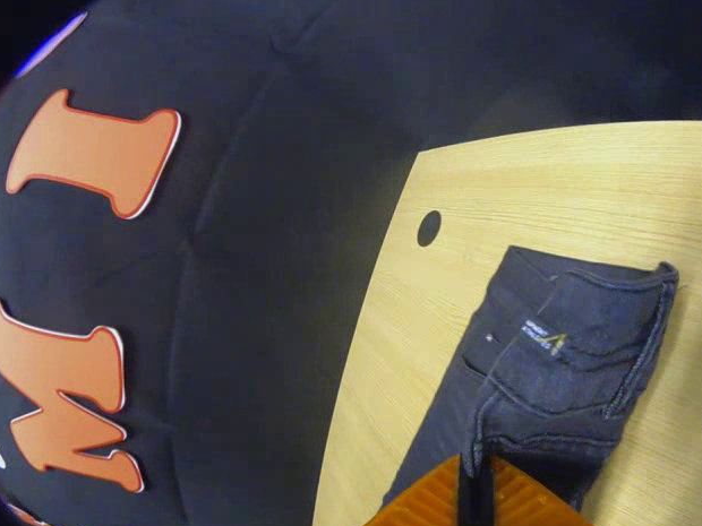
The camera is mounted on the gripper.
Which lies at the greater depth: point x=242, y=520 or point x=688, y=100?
Point x=242, y=520.
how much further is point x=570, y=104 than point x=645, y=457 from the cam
Roughly 0.405m.
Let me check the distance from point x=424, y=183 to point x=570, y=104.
Roughly 0.344m.
